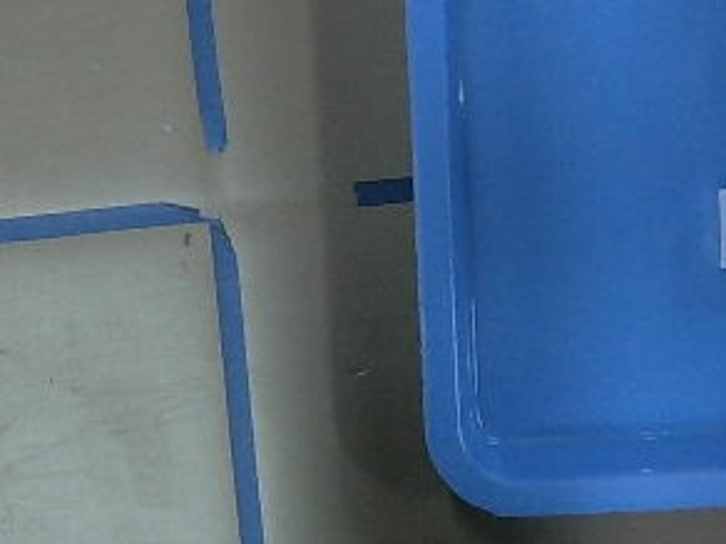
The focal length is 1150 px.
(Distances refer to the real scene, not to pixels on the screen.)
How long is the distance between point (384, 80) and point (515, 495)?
0.18 meters

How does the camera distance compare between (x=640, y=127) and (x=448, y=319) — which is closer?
(x=448, y=319)

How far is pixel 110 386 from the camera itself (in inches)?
18.82

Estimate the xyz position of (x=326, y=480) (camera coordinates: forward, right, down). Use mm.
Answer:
(486, -15, 89)

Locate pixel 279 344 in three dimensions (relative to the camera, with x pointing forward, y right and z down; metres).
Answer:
(0.480, -0.035, 0.030)

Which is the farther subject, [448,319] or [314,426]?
[314,426]

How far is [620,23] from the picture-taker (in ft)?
1.56

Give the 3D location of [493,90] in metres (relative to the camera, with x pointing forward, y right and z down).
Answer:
(0.475, 0.053, -0.074)

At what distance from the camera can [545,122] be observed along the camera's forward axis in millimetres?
477

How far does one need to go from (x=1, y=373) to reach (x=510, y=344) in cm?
21.4

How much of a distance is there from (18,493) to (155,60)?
0.19 meters

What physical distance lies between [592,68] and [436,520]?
0.20m

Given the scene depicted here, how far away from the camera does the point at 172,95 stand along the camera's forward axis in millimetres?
470

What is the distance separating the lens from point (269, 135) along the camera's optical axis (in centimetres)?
47.3

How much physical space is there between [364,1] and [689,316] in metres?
0.19

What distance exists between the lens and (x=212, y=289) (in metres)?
0.48

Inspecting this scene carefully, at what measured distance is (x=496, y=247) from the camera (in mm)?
480

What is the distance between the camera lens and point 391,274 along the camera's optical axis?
480mm

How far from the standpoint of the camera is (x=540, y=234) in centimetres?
48.0

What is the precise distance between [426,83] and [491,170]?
54 mm
